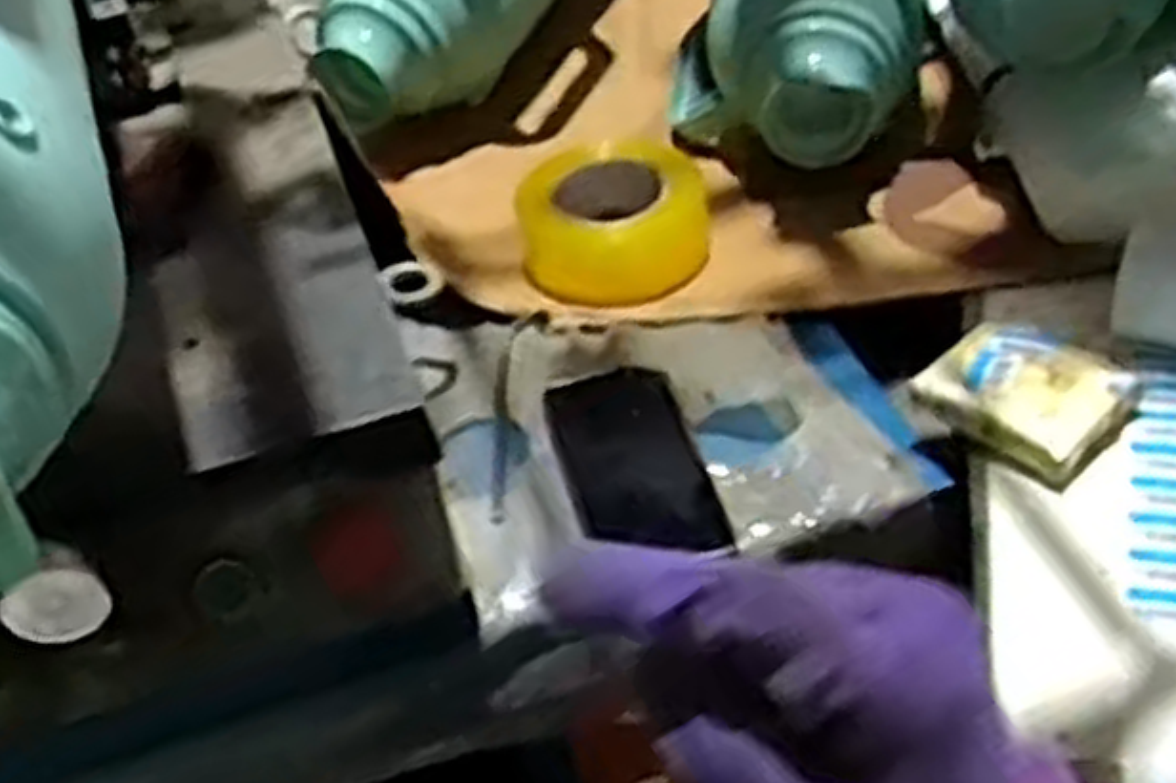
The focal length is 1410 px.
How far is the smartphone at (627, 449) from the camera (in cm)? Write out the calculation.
Edges: (605, 371), (672, 550)
Physical size across the line of sight ≈ 11.1 cm
Size in the image = √((672 - 605)² + (550 - 371)²) = 191 px
Depth = focal length · physical size / size in the image = 1410 · 11.1 / 191 = 81.9 cm
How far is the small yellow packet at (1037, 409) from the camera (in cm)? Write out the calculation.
Edges: (947, 350), (1110, 445)
Physical size across the line of sight ≈ 10.6 cm
Size in the image = √((1110 - 947)² + (445 - 350)²) = 189 px
Depth = focal length · physical size / size in the image = 1410 · 10.6 / 189 = 79.1 cm
